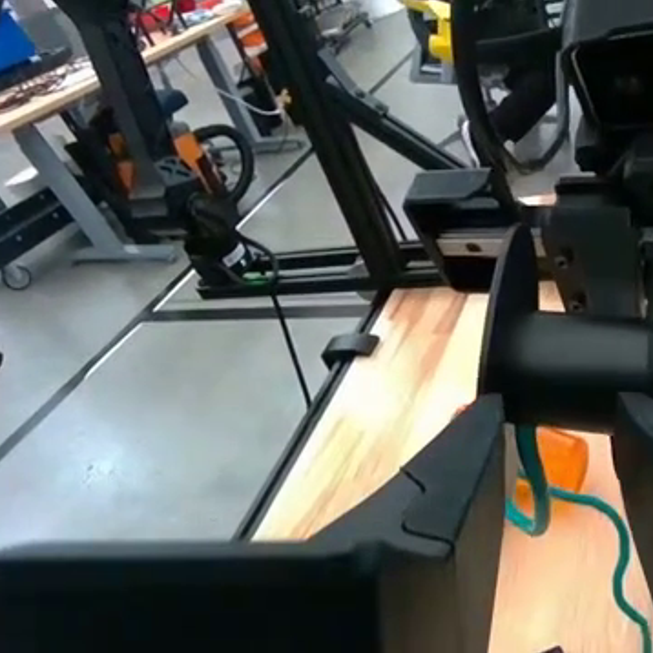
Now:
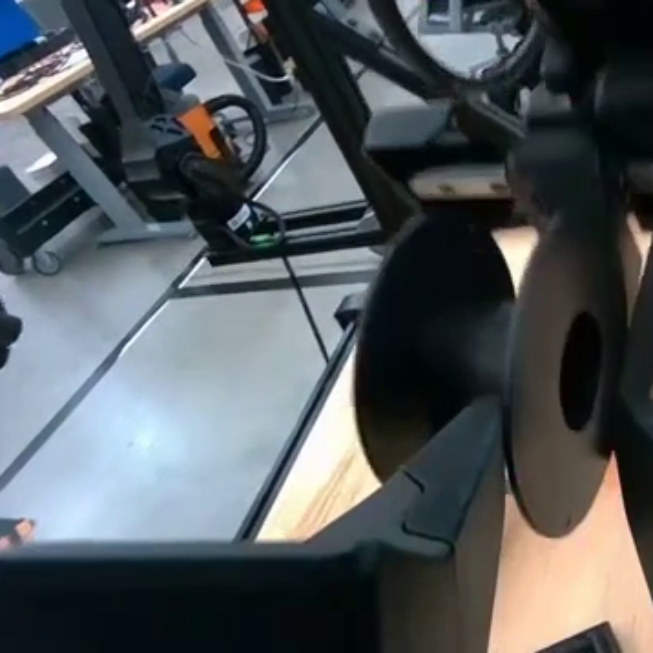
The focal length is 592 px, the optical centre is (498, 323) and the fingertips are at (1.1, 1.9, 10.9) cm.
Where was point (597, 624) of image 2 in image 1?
[549, 648]
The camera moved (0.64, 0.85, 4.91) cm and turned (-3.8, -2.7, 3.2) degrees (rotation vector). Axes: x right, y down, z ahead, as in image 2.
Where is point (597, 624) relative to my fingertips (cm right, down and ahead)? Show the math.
Match in image 1: (549, 648)
Lens distortion: small
Corrected for the turn = (549, 648) rotated by (3.8, 2.7, -3.2) degrees = (592, 596)
Parallax in y = 596 − 624 = -28 px
Pixels from centre = 596 − 323 = 273 px
Depth = (focal length × move down − pixels from centre × move ahead) / parallax = (592 × 0.85 − 273 × 4.91) / (-28) = (503.2 − 1340.43) / (-28) = -837.23 / (-28) = 29.9 cm
Right of the camera ≈ 5.0 cm
Down from the camera ≈ 15.4 cm
From the fingertips = (right, down, depth) − fingertips = (5.0, 15.4, 29.9) − (1.1, 1.9, 10.9) = (3.9, 13.5, 19.0) cm
If I closed now, would that point be between the fingertips? no
